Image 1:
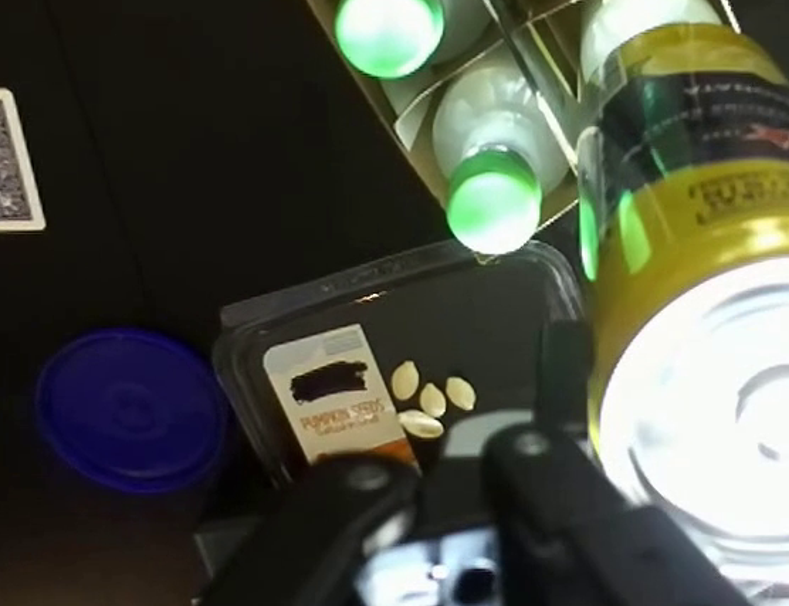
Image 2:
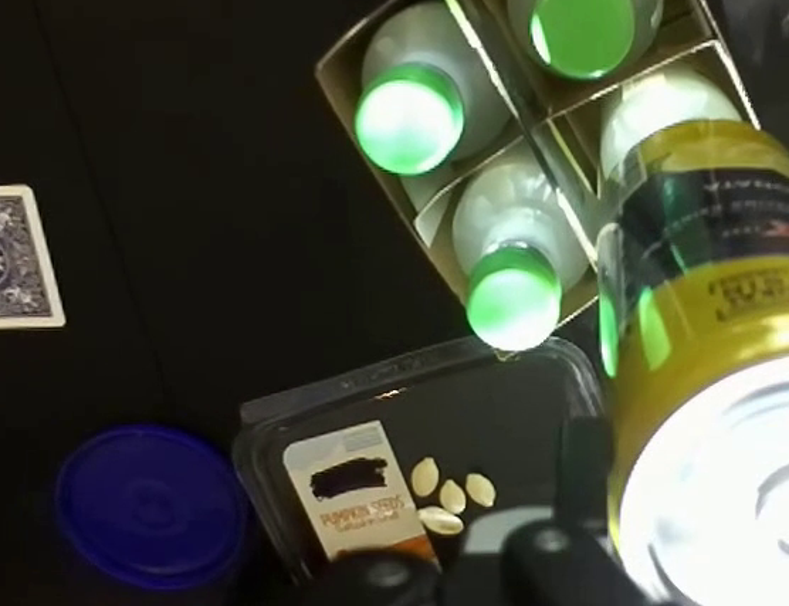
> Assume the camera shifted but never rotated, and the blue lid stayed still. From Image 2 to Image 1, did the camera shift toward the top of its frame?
no
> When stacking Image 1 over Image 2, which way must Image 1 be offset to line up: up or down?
down
